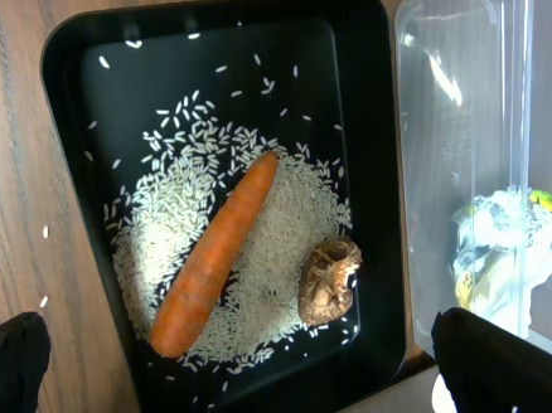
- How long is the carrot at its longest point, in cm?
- 13.1 centimetres
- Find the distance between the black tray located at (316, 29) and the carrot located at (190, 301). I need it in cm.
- 18.3 centimetres
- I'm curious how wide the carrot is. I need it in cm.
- 2.3 centimetres
